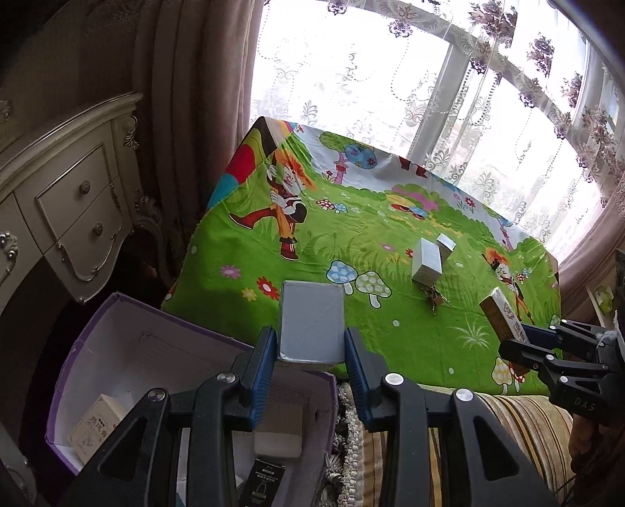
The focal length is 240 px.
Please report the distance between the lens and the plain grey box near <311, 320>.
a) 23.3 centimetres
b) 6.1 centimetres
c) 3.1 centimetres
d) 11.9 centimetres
d
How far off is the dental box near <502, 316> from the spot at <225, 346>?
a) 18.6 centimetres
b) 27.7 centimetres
b
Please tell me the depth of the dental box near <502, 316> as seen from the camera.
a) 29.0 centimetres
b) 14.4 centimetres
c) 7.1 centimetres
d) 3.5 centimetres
b
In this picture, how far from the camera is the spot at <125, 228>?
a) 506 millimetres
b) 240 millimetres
a
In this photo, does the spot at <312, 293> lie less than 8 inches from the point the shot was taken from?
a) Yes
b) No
a
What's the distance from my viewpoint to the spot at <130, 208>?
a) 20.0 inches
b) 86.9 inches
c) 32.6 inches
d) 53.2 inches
a
